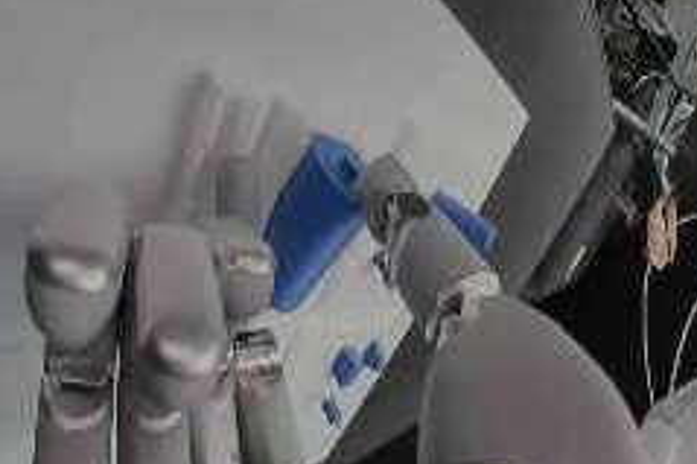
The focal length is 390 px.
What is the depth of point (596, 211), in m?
1.315
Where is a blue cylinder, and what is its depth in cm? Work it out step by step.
Location: (313, 220)
Endpoints: (276, 205), (346, 247)
Size in the image = √((346 − 276)² + (247 − 205)²) = 82 px
Physical size ≈ 3.2 cm
Depth = focal length × physical size / size in the image = 390 × 3.2 / 82 = 15.2 cm
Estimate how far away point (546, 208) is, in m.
0.491
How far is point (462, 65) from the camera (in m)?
0.197
